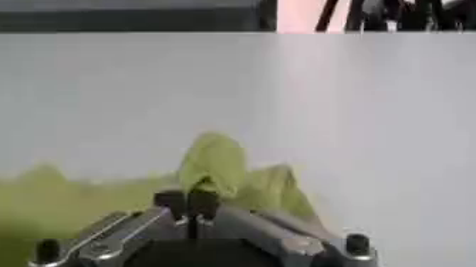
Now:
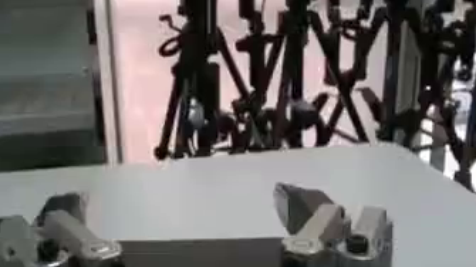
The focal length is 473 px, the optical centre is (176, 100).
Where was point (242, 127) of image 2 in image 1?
[421, 20]
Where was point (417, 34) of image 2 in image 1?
out of view
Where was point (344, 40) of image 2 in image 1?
out of view
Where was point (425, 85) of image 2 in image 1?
out of view
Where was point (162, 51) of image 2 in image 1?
out of view
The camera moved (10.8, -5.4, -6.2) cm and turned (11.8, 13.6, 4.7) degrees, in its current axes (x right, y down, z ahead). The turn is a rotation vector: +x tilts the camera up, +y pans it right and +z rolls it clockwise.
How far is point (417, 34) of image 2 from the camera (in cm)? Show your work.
Match in image 1: out of view, so can't triangulate
Depth by eye ≈ 123.3 cm
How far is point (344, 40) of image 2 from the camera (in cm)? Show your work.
Match in image 1: out of view, so can't triangulate
Depth by eye ≈ 143.3 cm
